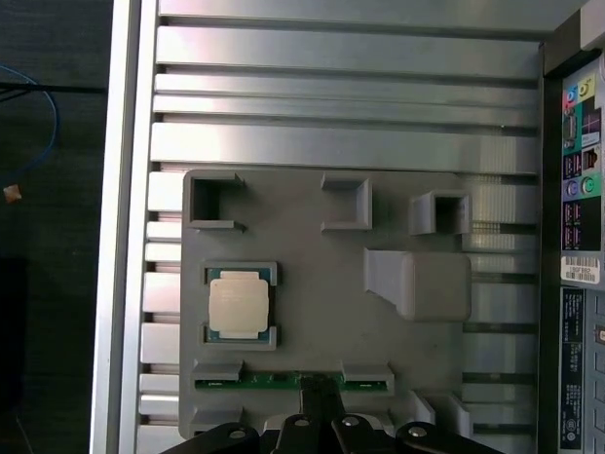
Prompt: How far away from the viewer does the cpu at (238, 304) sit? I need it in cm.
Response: Measured from the camera, the cpu at (238, 304) is 28.1 cm away.

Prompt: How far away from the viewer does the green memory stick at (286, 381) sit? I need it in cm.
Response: Measured from the camera, the green memory stick at (286, 381) is 28.2 cm away.

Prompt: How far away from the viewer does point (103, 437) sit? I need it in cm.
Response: Measured from the camera, point (103, 437) is 29.9 cm away.

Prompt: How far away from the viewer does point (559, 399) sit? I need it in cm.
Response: Measured from the camera, point (559, 399) is 27.8 cm away.

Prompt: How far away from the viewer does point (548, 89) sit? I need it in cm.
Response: Measured from the camera, point (548, 89) is 29.4 cm away.

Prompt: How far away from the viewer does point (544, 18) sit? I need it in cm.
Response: Measured from the camera, point (544, 18) is 31.2 cm away.

